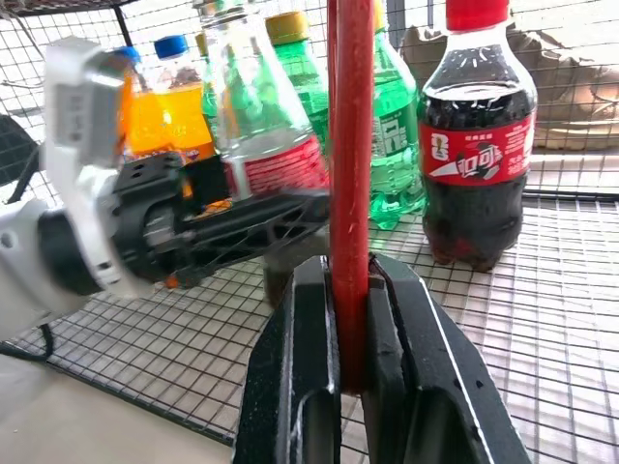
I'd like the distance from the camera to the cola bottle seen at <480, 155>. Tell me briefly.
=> About 204 mm.
